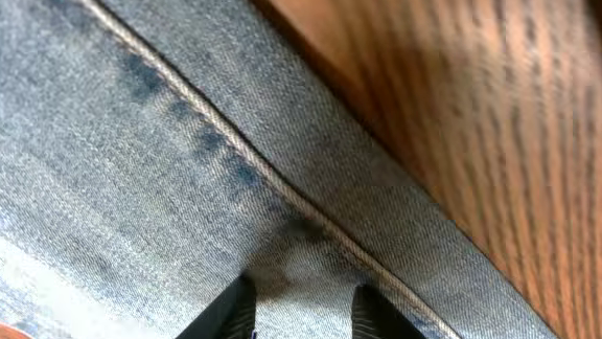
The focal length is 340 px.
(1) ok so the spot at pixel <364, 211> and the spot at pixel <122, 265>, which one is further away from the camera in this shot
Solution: The spot at pixel <122, 265>
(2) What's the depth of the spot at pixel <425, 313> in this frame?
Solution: 9.0cm
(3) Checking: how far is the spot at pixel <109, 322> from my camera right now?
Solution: 12.0cm
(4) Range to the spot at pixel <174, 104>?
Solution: 6.7cm
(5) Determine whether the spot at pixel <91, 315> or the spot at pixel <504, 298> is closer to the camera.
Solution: The spot at pixel <504, 298>
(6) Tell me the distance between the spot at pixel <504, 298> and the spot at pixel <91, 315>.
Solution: 13.1cm
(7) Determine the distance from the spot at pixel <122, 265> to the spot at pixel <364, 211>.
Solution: 7.3cm
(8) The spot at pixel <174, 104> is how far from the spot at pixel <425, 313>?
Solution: 8.2cm
